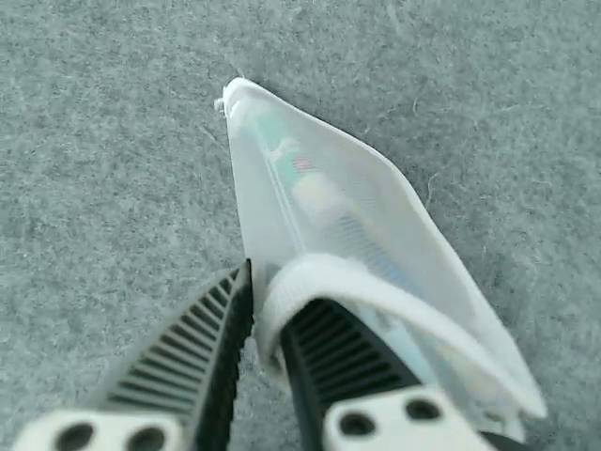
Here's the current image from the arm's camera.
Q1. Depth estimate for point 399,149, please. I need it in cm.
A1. 28.9

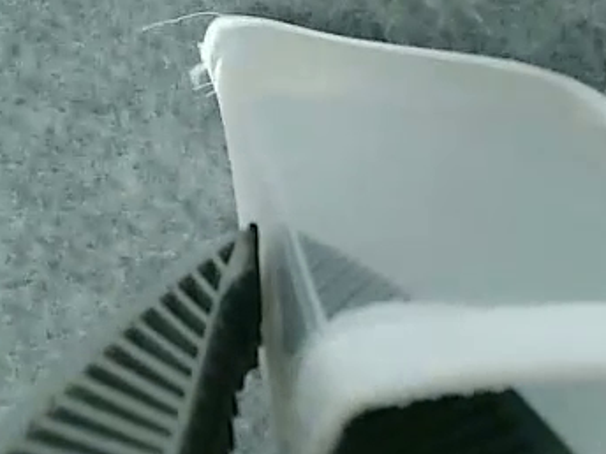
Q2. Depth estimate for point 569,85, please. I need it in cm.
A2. 27.1

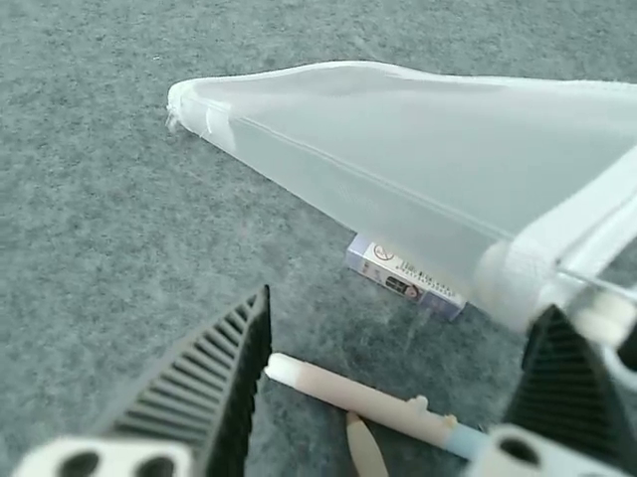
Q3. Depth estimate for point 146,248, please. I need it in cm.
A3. 21.6

